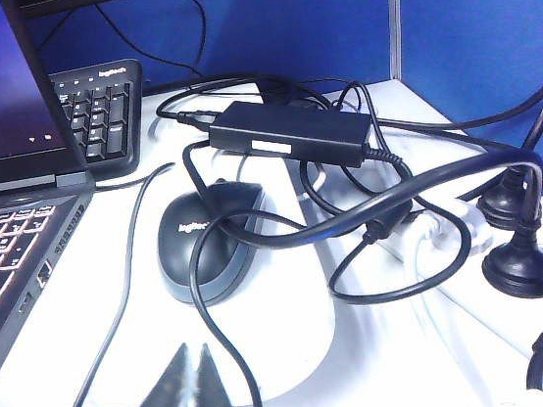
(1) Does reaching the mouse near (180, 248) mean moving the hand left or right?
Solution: left
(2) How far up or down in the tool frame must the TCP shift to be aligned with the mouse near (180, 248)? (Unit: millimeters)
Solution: down 89mm
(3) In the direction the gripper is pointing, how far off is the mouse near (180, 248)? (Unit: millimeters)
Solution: 133mm
